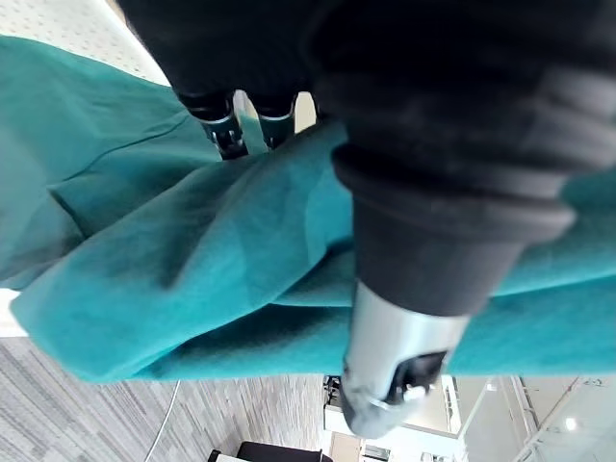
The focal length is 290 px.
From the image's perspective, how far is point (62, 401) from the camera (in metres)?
0.76

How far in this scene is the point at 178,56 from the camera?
78 mm

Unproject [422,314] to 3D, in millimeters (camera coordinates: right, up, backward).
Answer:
(27, -19, -73)

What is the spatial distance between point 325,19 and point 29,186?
21.7cm

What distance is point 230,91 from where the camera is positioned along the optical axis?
10.1 centimetres

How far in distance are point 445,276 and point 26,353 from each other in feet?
3.15

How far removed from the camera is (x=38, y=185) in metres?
0.18

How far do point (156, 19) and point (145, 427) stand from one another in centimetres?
133.7

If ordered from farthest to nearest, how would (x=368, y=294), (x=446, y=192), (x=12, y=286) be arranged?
(x=12, y=286), (x=368, y=294), (x=446, y=192)

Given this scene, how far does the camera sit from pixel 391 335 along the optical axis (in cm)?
8.3

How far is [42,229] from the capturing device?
177mm

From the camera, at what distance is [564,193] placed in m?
0.09

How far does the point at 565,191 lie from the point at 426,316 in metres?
0.06

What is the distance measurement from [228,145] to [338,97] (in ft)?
0.26

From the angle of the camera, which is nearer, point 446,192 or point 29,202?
point 446,192

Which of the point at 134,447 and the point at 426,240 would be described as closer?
the point at 426,240

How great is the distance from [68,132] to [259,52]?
200 mm

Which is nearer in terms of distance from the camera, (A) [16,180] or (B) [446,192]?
(B) [446,192]

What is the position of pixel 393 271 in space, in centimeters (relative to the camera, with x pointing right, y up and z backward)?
(1.9, -0.8, -7.0)

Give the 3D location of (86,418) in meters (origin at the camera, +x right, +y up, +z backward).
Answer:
(-0.653, -0.512, -0.821)

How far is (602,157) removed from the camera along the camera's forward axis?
62 mm

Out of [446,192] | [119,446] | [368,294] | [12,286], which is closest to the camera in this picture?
[446,192]

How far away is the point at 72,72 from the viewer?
0.20 meters
